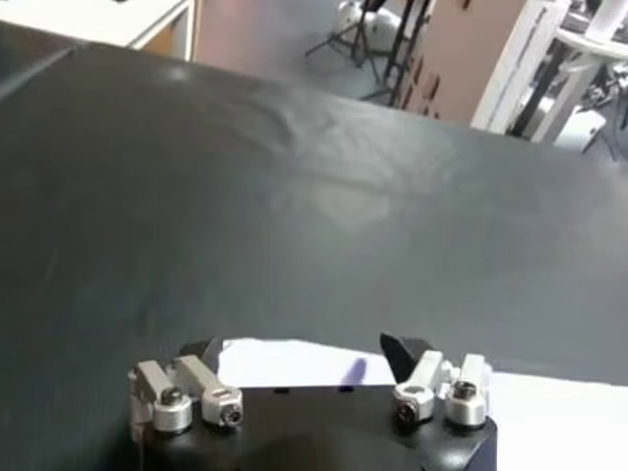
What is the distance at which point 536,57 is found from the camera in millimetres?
1202

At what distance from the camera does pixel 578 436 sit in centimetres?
24.6

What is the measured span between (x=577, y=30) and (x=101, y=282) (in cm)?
153.0

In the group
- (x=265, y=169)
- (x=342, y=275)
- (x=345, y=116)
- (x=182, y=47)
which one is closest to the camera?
(x=342, y=275)

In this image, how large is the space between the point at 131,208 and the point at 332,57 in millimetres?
3423

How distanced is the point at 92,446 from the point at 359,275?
19.1 cm

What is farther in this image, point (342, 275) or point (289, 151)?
point (289, 151)

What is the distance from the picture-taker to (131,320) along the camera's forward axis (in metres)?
0.239

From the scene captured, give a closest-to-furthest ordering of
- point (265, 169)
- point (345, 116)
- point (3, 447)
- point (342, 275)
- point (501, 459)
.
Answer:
point (3, 447) < point (501, 459) < point (342, 275) < point (265, 169) < point (345, 116)

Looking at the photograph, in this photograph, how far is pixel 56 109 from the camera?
385mm

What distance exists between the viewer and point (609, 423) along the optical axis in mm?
259

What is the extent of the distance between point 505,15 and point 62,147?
4.010 feet

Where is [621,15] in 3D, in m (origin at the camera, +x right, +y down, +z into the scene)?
(0.811, -0.580, 1.219)

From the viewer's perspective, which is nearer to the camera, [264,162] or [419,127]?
[264,162]

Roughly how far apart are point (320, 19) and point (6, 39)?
4.176m

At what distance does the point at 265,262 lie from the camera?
300 mm

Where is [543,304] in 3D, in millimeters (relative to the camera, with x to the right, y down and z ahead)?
(169, 51, 336)

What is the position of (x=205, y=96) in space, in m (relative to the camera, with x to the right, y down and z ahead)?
(-0.117, -0.150, 0.472)

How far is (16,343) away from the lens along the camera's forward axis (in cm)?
21.2

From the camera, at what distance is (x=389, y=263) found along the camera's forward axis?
0.329 metres

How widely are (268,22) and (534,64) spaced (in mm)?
3112

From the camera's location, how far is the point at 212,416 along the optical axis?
151mm

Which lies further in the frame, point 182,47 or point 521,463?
point 182,47
